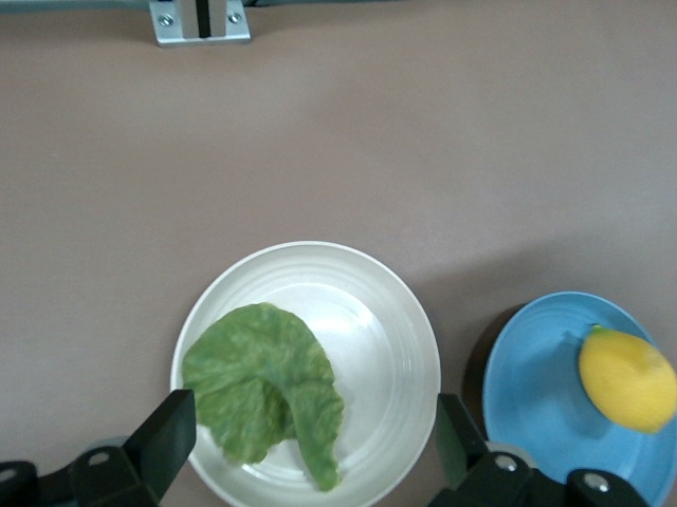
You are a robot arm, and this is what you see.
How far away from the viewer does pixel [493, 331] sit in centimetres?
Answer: 36.5 cm
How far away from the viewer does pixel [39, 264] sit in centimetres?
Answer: 28.9 cm
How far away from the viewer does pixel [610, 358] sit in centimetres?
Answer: 33.2 cm
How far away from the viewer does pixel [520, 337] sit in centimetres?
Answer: 35.6 cm
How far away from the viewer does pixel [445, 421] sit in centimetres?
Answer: 13.4 cm
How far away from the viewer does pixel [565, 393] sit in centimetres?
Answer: 36.0 cm
